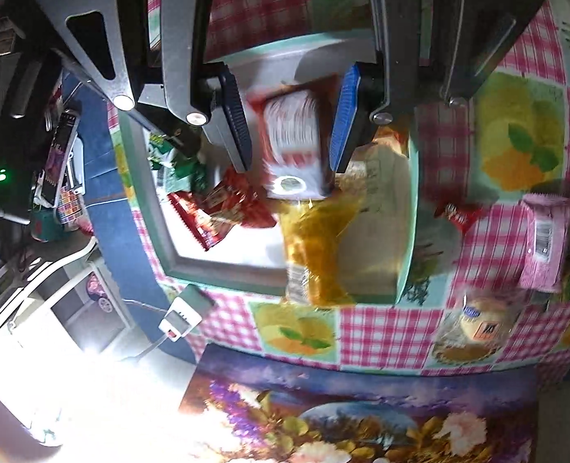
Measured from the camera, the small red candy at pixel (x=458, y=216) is 18 centimetres away.
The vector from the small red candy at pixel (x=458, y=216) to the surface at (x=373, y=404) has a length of 28 centimetres.
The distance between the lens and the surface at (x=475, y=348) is 24 centimetres.
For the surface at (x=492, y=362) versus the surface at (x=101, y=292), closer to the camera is the surface at (x=492, y=362).
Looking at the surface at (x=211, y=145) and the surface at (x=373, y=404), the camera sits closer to the surface at (x=211, y=145).
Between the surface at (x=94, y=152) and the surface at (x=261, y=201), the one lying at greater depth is the surface at (x=94, y=152).
